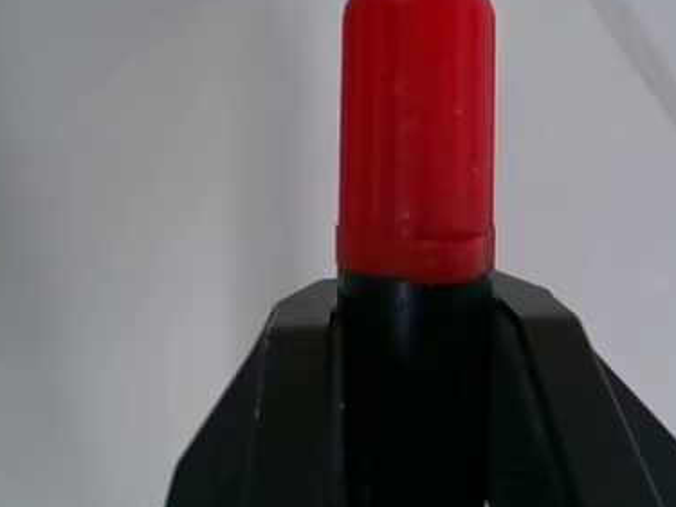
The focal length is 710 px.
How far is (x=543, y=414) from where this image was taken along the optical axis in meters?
0.07

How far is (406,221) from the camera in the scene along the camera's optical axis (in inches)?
3.04

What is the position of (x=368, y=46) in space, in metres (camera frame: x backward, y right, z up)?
(-0.079, 0.003, 0.023)

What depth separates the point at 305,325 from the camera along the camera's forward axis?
0.256ft

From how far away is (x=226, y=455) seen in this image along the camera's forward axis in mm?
65

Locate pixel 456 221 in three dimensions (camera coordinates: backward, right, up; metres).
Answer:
(-0.077, 0.013, 0.004)

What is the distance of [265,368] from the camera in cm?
7.1

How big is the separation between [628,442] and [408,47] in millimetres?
45

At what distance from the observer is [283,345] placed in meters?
0.07

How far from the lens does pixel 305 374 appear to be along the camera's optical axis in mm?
70

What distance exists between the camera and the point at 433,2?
0.249 ft

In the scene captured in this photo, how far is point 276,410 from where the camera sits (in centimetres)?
6.6

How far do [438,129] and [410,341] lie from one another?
0.02m

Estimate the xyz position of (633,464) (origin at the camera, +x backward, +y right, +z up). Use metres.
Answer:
(-0.062, 0.026, -0.019)
